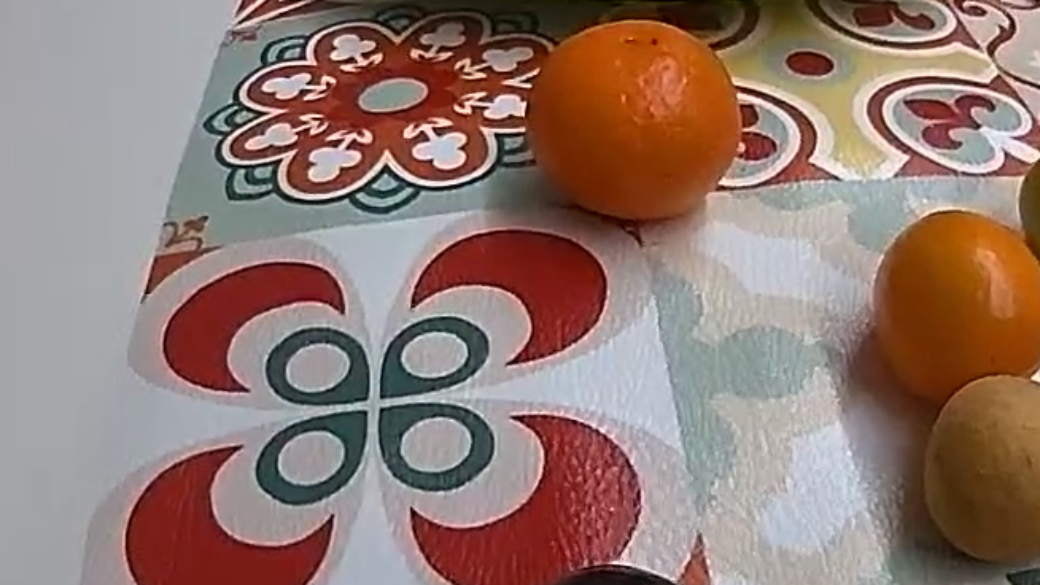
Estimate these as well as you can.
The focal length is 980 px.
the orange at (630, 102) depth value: 6.5 in
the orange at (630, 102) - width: 1.5 in
